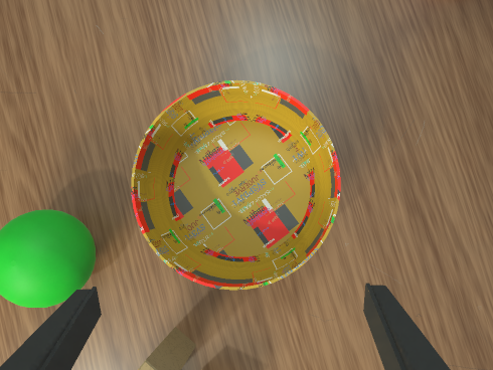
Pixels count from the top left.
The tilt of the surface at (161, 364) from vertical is 0°.
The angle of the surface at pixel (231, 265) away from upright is 22°.
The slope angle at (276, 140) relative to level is 0°.
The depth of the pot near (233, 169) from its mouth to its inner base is 5 centimeters.
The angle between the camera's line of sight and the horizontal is 84°.
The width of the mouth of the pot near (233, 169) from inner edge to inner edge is 13 centimeters.
